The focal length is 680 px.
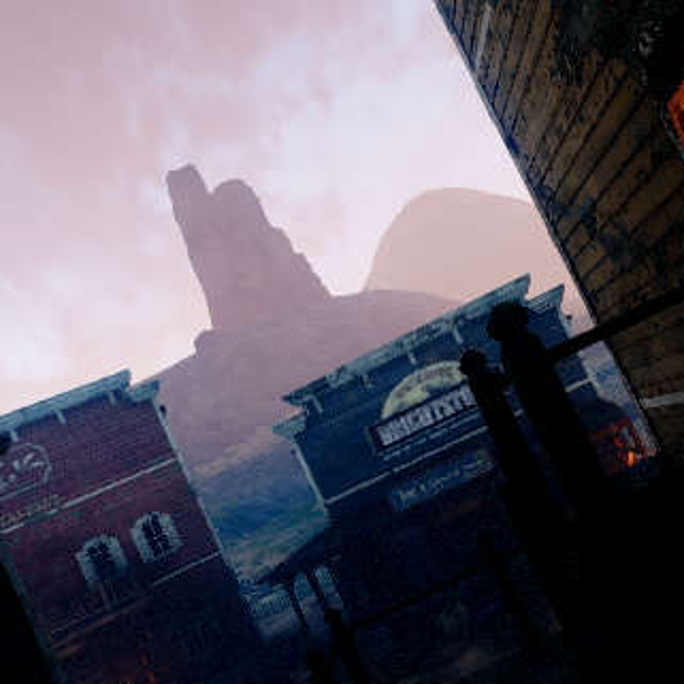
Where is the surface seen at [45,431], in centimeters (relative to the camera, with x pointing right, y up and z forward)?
(-1097, -348, 2608)

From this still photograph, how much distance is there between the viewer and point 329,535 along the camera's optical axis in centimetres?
2204

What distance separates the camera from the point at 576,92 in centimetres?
557

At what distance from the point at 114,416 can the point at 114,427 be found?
42 centimetres

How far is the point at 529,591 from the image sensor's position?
19702 millimetres

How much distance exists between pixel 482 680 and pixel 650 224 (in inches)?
169

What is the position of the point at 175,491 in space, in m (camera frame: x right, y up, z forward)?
(-6.38, -5.88, 26.41)

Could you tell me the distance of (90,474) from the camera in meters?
26.0

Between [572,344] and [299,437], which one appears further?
[299,437]

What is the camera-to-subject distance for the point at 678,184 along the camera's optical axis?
4618 millimetres

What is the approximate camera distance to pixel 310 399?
23.4 meters

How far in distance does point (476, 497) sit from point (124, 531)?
1361cm

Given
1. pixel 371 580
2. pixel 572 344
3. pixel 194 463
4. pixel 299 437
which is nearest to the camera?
pixel 572 344

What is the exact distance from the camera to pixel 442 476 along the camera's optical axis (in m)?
20.3

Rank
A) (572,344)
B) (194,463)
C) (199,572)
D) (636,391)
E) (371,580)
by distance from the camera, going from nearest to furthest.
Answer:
(572,344) < (636,391) < (371,580) < (199,572) < (194,463)

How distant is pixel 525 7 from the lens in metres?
5.86

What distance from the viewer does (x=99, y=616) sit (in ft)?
74.7

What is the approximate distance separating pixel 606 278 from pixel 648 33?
2.78m

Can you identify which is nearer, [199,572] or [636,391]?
[636,391]

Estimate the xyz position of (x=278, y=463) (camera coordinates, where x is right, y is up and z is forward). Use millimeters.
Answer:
(-6165, -12166, 66436)

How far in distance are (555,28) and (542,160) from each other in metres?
1.55

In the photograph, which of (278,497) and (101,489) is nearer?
(101,489)

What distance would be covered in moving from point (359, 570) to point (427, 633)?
350 centimetres
